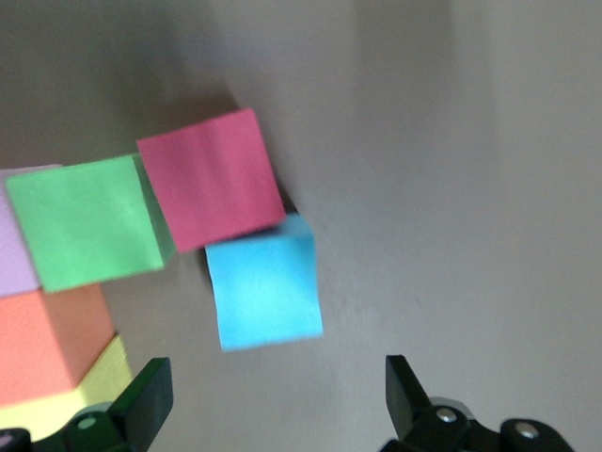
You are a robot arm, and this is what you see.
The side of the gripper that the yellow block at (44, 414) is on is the left.
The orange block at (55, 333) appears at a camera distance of 7.2 in.
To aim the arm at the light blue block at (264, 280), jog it 0.4 in left and 1.1 in up.
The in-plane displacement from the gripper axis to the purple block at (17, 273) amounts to 4.9 in left and 1.4 in up.
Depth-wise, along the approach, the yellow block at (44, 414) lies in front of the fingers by 0.8 in.
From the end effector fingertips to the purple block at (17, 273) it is 5.1 in.
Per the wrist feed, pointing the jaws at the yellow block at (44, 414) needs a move down.
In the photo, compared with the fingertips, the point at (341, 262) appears higher.
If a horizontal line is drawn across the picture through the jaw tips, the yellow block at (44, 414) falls below it.
